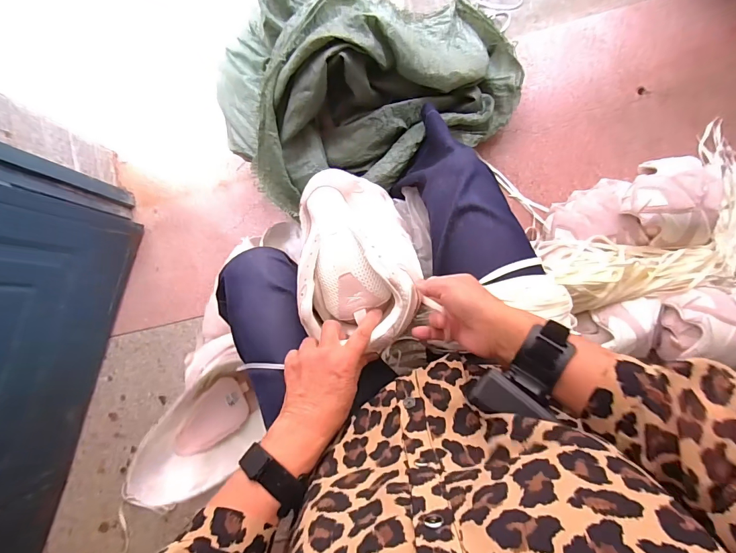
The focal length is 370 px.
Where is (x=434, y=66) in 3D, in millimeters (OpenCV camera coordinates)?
(130, -412, 712)

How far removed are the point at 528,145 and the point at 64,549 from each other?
149.3 cm

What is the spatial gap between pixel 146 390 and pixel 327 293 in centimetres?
77.3

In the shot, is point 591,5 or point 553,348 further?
point 591,5

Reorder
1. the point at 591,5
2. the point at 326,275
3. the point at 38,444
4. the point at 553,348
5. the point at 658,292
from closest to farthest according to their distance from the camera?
the point at 553,348
the point at 326,275
the point at 658,292
the point at 38,444
the point at 591,5

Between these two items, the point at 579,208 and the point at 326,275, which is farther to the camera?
the point at 579,208

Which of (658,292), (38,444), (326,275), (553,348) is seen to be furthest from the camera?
(38,444)

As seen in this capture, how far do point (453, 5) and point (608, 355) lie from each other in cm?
87.3

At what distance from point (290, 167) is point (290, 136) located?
0.200 feet

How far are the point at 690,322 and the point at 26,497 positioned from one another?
4.500 ft

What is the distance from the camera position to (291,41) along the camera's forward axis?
2.247ft

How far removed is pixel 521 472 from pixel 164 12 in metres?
1.45

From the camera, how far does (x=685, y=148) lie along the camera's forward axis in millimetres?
830

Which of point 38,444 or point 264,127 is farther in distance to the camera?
point 38,444

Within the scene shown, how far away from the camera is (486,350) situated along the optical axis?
342 mm

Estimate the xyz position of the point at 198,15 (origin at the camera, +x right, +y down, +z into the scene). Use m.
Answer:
(-0.513, -0.792, 1.111)

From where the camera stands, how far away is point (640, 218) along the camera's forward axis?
2.139ft

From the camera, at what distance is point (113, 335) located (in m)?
0.98

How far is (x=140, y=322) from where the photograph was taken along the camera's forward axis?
3.216 feet

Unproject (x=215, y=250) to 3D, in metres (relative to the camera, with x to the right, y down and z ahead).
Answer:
(-0.389, -0.069, 0.965)

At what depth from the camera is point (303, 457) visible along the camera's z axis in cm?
33.8

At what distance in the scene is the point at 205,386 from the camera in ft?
1.96

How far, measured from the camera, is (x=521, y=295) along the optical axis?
0.42 metres
